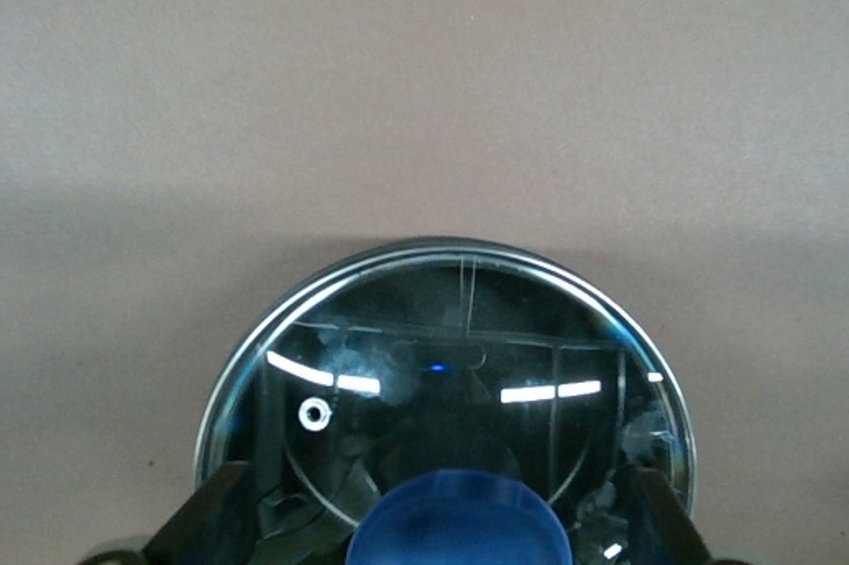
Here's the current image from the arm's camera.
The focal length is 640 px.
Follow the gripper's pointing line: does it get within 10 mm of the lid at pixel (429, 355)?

no

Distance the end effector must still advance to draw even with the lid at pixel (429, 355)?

0.062 m

